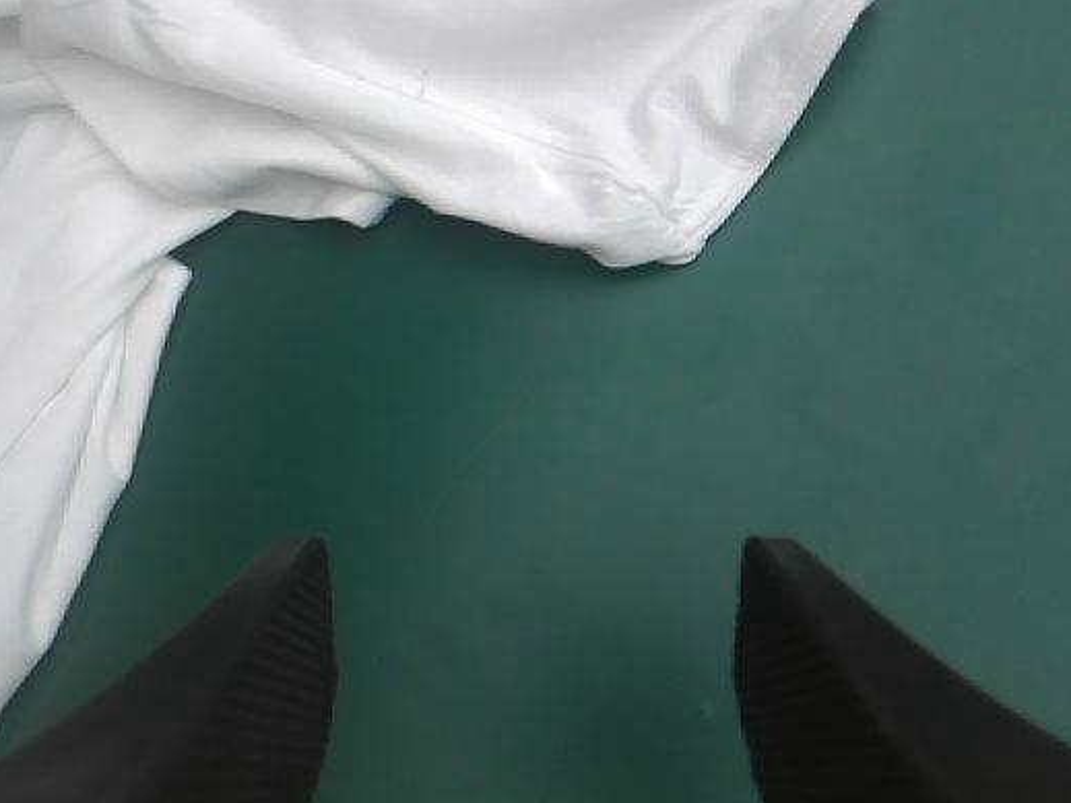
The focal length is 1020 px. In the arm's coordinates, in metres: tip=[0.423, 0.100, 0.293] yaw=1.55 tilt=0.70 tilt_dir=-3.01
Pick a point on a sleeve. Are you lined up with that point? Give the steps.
Sleeve: at (682, 42)
Where the gripper would land, going straight down: (599, 660)
Offset right in the image ≈ 0.032 m
Offset up in the image ≈ 0.198 m
Image right, in the arm's axes = (cos(yaw), sin(yaw)) = (cos(1.55), sin(1.55)) = (0.021, 1.000)
Image up, in the arm's axes = (-sin(yaw), cos(yaw)) = (-1.000, 0.021)
Move = offset right × image right + offset up × image up = 0.032 × (0.021, 1.000) + 0.198 × (-1.000, 0.021) = (-0.197, 0.036) m
Target = tip + move = (0.423, 0.100) + (-0.197, 0.036) = (0.226, 0.136) m
Length of the move = √((-0.197)² + 0.036²) = 0.200 m
Lined up (within 0.02 m)? 0.200 ≥ 0.02, so no
